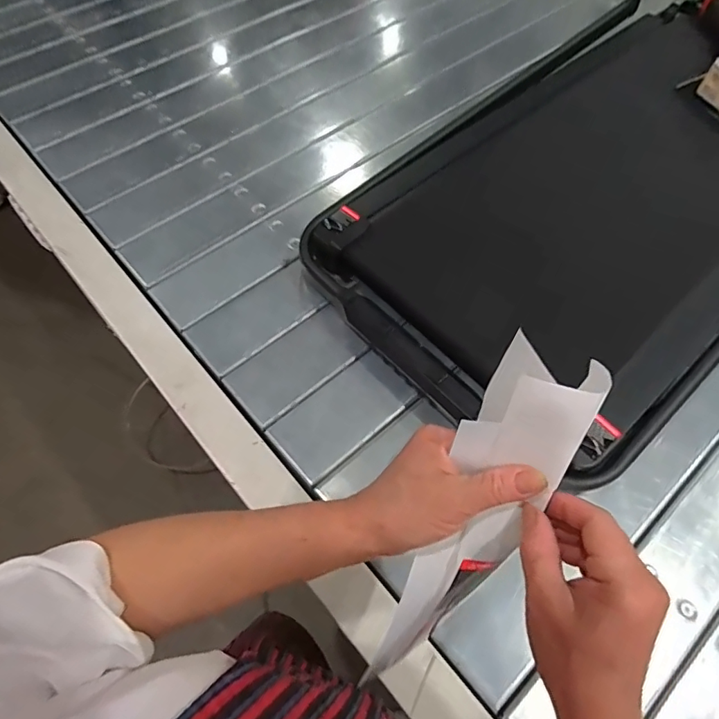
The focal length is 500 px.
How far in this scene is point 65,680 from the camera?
22.0cm

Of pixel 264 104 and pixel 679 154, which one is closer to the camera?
pixel 679 154

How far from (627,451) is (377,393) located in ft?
1.04

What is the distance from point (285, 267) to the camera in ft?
2.59

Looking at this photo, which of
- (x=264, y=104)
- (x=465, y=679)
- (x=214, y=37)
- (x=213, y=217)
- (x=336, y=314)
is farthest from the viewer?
(x=214, y=37)

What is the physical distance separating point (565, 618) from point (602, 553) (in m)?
0.04

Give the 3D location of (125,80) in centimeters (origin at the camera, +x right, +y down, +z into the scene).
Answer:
(-49.8, -59.2, 105.7)

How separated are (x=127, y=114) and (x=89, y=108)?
0.14 metres

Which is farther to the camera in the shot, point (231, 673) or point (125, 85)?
point (125, 85)

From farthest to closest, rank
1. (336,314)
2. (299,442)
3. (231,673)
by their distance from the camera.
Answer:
(336,314), (299,442), (231,673)

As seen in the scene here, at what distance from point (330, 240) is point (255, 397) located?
249mm

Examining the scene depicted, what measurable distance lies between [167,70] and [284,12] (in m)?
0.39

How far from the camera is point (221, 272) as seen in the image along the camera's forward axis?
2.649 ft

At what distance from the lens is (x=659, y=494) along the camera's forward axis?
616 millimetres

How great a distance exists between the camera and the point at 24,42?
1.18 meters

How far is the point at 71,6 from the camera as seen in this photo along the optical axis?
1.29 m

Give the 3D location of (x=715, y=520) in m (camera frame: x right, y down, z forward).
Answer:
(0.428, 0.194, 0.598)

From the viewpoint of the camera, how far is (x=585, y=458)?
57.1 centimetres

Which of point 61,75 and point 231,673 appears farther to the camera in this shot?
point 61,75

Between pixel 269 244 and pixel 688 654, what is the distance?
0.77 m

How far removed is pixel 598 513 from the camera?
0.879 ft

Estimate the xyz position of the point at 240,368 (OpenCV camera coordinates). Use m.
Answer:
(-0.165, 0.012, 0.687)

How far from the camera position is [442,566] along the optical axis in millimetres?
318
